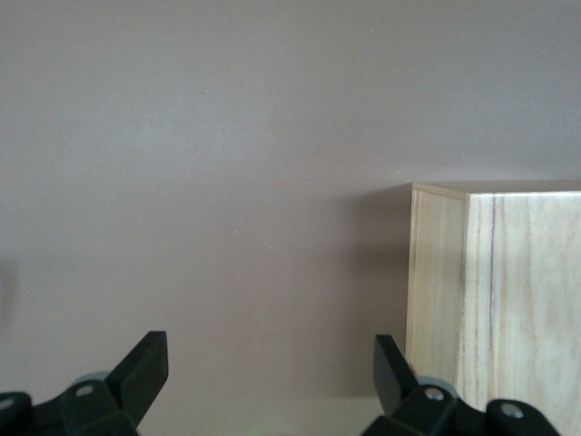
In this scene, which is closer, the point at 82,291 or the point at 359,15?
the point at 359,15

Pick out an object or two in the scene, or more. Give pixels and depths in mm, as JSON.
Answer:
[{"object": "box", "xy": [500, 300], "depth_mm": 419}]

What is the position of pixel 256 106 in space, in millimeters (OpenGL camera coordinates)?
(-62, 195, -594)

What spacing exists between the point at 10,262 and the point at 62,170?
8.05 inches

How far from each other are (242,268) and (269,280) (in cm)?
5.3

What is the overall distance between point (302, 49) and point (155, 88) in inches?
10.08

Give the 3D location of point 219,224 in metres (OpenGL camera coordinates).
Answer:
(-0.132, -0.005, -0.629)

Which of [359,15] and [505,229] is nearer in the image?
[505,229]

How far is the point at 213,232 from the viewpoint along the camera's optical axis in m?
0.632

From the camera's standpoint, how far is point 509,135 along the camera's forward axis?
59.3 centimetres

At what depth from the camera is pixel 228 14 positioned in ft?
1.874

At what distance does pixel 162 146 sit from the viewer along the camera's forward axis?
0.608 metres

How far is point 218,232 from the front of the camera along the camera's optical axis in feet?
2.072

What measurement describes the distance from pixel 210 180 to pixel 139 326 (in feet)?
1.022

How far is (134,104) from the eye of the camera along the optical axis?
597 millimetres

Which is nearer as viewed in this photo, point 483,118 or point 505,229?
point 505,229

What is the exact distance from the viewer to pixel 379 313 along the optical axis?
0.650 m

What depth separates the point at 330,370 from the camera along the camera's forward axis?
2.198ft
